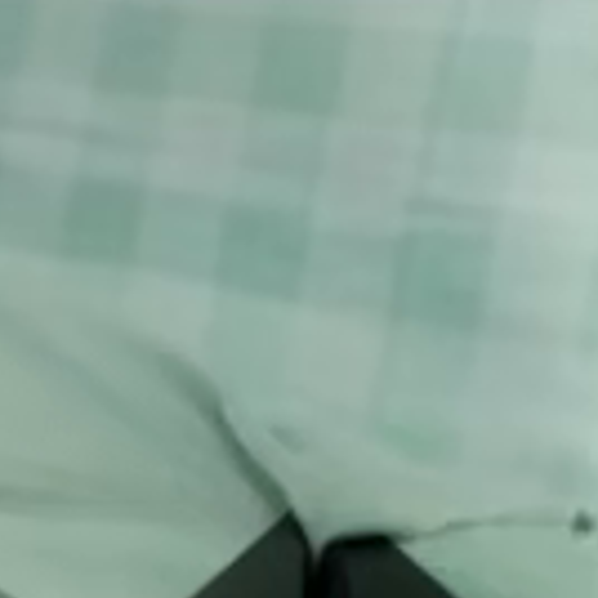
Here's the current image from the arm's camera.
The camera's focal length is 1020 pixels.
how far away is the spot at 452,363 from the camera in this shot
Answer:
16.6 inches
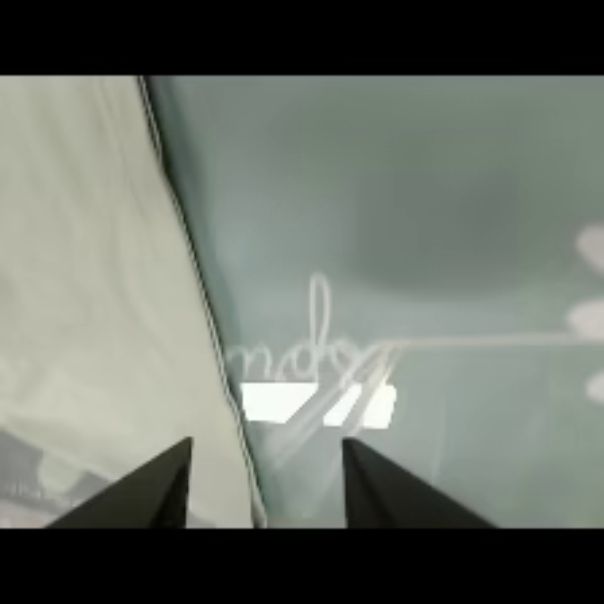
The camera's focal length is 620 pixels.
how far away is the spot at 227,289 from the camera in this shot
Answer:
9.3 inches
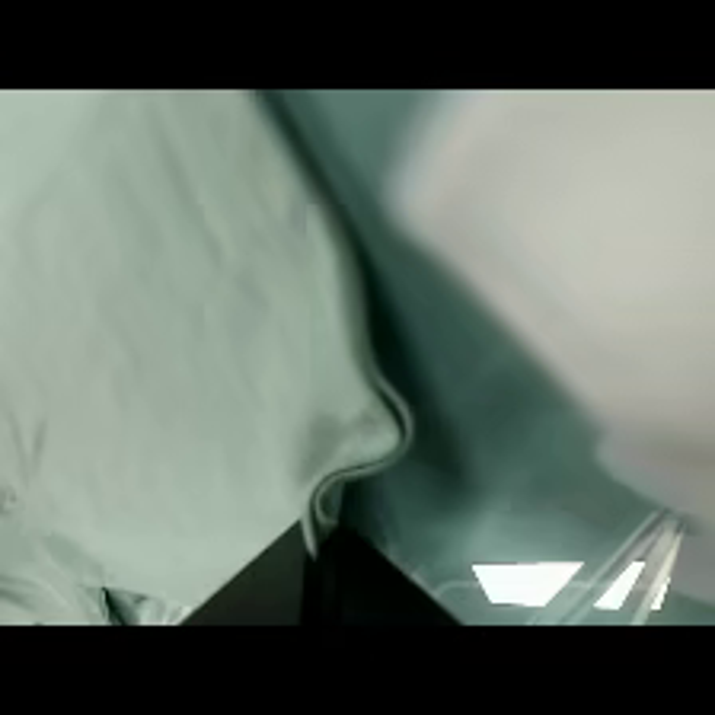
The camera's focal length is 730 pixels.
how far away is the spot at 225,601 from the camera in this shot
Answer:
5.5 inches
